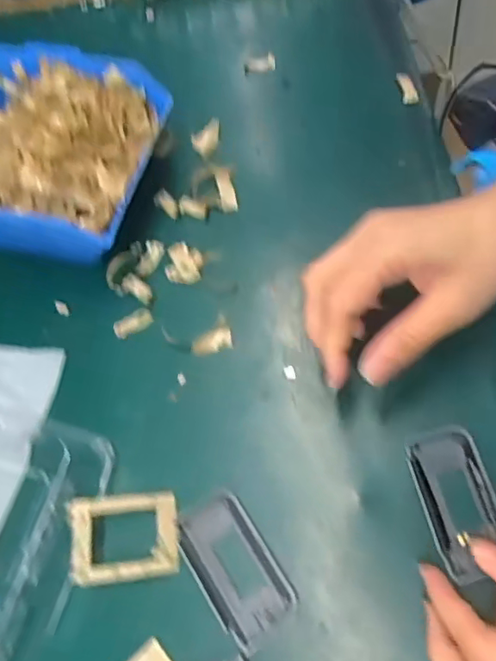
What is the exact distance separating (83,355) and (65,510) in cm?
10.1

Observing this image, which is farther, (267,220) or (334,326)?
(267,220)

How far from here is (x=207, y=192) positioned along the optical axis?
1.324 feet

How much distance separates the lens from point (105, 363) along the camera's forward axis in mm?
369

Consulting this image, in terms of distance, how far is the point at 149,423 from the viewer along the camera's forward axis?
348mm

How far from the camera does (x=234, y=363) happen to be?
1.164 feet

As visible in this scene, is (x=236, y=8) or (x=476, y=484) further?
(x=236, y=8)

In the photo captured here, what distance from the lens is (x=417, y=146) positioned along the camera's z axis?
1.293ft

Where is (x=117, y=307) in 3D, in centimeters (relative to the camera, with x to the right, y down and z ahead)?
(-8.1, -1.5, 38.1)

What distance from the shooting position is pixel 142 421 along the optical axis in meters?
0.349

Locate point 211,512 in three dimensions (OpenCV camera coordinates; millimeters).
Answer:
(-18, 99, 317)

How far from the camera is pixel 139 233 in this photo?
0.404 m

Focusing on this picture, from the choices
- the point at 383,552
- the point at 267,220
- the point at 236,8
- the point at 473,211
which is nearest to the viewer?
the point at 473,211

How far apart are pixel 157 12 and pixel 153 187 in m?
0.183

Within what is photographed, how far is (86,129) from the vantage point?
1.207 ft

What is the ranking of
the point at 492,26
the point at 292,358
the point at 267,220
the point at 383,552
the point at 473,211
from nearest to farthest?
the point at 473,211
the point at 383,552
the point at 292,358
the point at 267,220
the point at 492,26

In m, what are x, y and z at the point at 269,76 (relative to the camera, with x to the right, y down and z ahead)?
(0.019, -0.200, 0.444)

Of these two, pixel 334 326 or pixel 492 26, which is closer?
pixel 334 326

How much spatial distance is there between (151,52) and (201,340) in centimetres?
28.2

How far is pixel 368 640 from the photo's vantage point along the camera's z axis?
0.931ft

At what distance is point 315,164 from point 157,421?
20.7 centimetres

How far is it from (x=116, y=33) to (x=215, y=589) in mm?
451

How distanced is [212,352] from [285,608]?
5.89 inches
